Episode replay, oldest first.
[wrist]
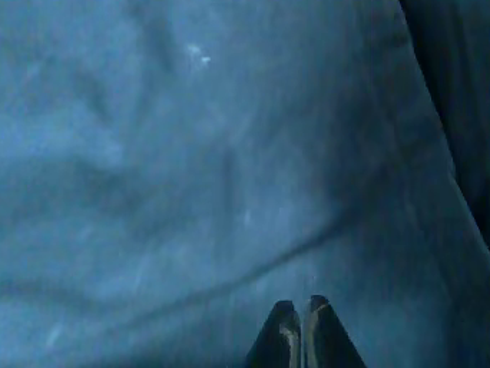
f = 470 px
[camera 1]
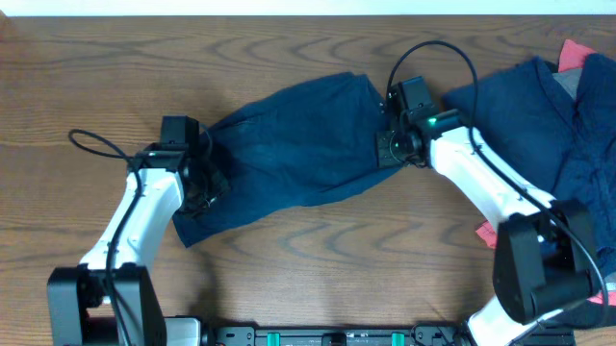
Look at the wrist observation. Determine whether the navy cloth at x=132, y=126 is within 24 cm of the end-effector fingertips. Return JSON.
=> {"value": true}
